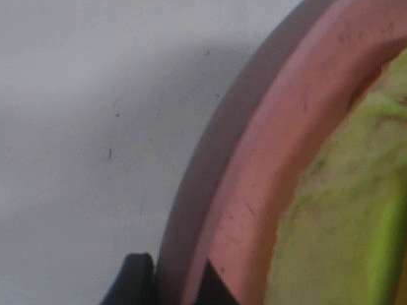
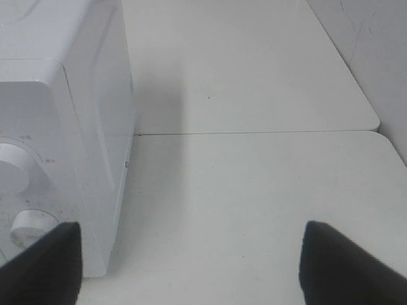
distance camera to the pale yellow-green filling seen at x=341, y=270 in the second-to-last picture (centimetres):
12.7
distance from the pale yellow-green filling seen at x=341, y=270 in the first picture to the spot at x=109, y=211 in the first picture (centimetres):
17.7
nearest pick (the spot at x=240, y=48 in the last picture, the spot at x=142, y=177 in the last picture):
spot at x=142, y=177 in the last picture
